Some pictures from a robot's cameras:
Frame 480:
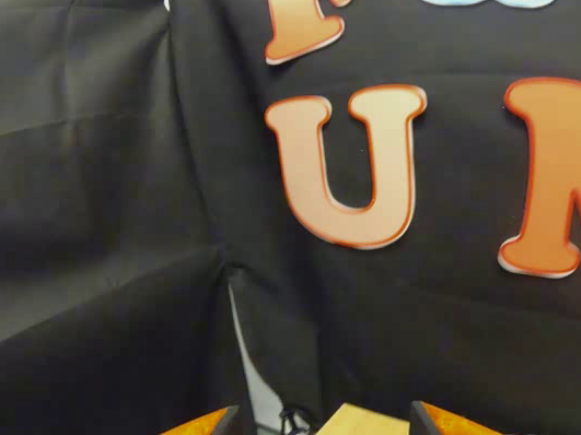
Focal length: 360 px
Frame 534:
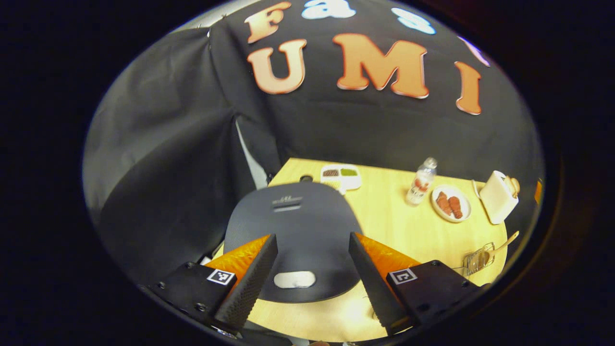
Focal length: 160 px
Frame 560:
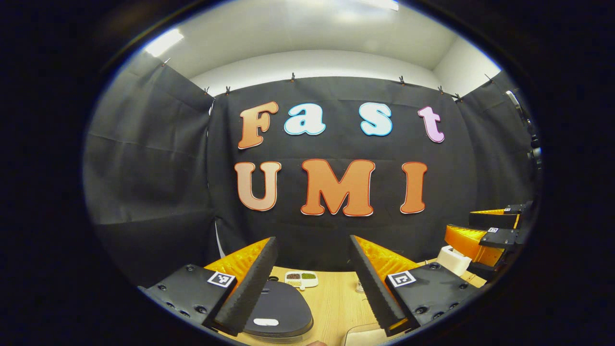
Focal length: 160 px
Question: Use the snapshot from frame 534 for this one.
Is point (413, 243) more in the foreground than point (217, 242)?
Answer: yes

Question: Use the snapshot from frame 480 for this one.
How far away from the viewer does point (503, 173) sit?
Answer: approximately 16.7 inches

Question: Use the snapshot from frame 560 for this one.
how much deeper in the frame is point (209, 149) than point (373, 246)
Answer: approximately 32.3 inches

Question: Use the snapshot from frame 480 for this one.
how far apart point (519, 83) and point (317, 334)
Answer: approximately 30.8 inches

